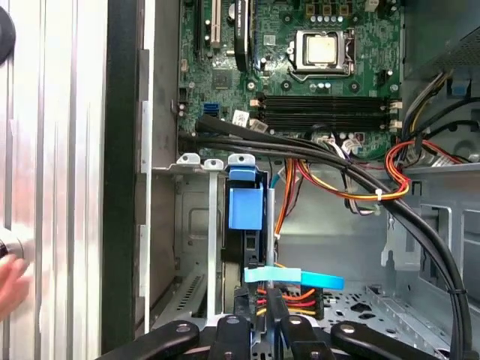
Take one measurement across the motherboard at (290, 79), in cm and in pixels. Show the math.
Real span ~ 24.7 cm
Opposite edges: (179, 79), (401, 79)
Span in the image = 401 - 179 = 222 px
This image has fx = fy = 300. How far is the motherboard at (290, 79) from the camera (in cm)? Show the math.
Distance = focal length * real span / span in the image = 300 * 24.7 / 222 = 33.4 cm
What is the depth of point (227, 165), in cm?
18.9
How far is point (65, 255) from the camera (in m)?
0.35
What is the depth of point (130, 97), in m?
0.18
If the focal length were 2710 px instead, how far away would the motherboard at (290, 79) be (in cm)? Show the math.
Distance = focal length * real span / span in the image = 2710 * 24.7 / 222 = 301.5 cm
